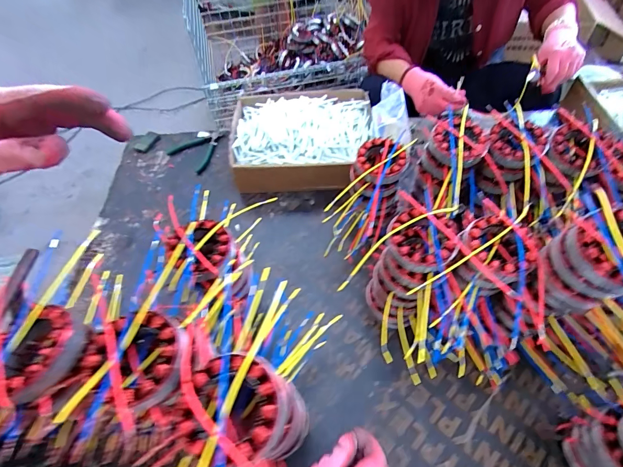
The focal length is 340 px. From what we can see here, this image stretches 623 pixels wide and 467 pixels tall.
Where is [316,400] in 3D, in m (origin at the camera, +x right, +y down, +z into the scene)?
(0.009, 0.264, 0.539)

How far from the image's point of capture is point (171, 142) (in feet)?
2.970

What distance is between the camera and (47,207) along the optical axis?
5.171 feet

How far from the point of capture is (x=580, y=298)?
0.395 meters

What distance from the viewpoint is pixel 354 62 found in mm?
1437

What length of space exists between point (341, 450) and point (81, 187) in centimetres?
175.3

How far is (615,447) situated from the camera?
0.383m

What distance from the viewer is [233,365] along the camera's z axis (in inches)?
11.80

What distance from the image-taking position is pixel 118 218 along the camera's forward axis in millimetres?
761

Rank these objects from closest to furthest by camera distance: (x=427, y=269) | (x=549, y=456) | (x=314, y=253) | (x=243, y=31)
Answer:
(x=427, y=269), (x=549, y=456), (x=314, y=253), (x=243, y=31)

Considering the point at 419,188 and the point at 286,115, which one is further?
the point at 286,115

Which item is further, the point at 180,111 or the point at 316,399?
the point at 180,111

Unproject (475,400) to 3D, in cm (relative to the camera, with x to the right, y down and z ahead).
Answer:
(25.3, 25.9, 52.8)

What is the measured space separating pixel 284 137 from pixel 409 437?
599mm

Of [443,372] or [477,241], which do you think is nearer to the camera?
[477,241]

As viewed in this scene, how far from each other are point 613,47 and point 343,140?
183.6 cm

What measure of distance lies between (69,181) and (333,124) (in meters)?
1.457

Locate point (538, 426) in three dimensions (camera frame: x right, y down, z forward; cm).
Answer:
(33.4, 28.3, 50.0)

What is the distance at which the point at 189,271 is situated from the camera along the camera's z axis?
16.66 inches

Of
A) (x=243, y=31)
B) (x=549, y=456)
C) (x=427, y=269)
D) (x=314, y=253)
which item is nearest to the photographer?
(x=427, y=269)

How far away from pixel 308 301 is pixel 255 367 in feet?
1.126

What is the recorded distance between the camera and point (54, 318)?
1.079 ft

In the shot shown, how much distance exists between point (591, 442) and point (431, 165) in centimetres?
42.7
